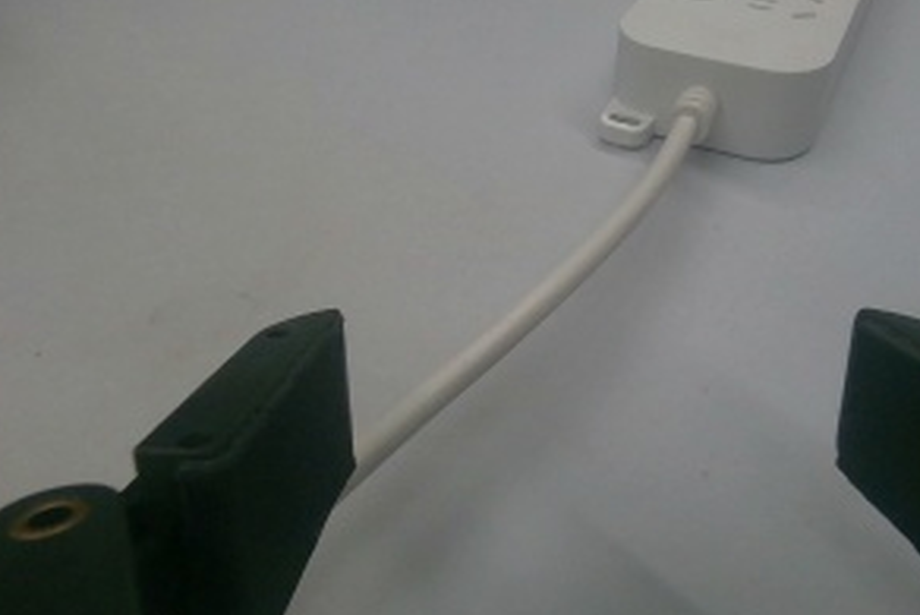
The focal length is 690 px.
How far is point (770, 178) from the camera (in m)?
0.210
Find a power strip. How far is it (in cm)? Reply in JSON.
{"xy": [738, 26], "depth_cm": 20.9}
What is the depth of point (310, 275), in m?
0.189
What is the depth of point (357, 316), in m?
0.178
